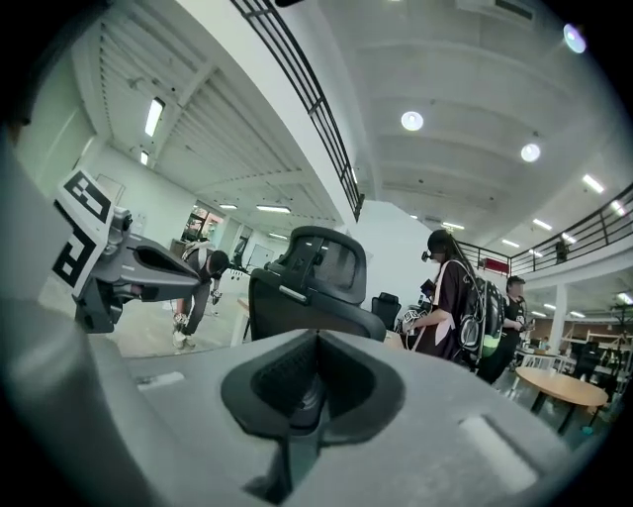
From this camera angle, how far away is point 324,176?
77.14 inches

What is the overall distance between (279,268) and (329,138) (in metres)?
2.51

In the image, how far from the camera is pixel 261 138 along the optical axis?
1570 mm

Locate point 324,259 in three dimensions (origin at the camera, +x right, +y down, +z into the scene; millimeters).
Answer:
(16, 21, 418)

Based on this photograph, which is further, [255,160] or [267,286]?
[255,160]

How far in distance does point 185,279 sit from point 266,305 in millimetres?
360

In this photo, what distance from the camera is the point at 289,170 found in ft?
7.19

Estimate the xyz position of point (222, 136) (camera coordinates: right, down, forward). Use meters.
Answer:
(-1.408, -1.685, 1.609)

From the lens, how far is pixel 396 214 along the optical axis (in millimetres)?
3735

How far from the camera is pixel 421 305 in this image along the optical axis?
2.35m

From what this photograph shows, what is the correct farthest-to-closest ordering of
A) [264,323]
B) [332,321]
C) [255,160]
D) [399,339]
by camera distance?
1. [255,160]
2. [399,339]
3. [264,323]
4. [332,321]

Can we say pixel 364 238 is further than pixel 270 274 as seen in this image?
Yes

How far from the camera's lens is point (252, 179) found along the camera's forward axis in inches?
106.84

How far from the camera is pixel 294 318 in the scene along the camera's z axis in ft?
1.34

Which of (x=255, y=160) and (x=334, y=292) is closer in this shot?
(x=334, y=292)

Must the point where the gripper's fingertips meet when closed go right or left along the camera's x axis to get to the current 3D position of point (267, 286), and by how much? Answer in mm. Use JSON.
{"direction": "left", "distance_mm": 160}

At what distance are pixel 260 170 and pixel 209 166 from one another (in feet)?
4.63

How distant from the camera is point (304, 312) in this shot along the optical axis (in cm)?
38.8

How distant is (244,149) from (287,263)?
7.688 ft

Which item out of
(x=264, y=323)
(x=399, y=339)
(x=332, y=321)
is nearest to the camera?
(x=332, y=321)

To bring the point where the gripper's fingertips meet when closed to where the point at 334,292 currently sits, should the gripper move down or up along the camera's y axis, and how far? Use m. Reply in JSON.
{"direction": "down", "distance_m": 0.050}

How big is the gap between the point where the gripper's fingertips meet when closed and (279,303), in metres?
0.36

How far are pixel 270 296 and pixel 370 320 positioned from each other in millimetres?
308

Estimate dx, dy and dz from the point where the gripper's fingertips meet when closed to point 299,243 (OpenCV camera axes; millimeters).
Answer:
(-57, -83, 371)

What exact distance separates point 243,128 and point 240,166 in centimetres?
107.9

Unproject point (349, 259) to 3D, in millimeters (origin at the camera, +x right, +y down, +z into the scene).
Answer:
(85, 21, 410)

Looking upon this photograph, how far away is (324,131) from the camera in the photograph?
1.91 m
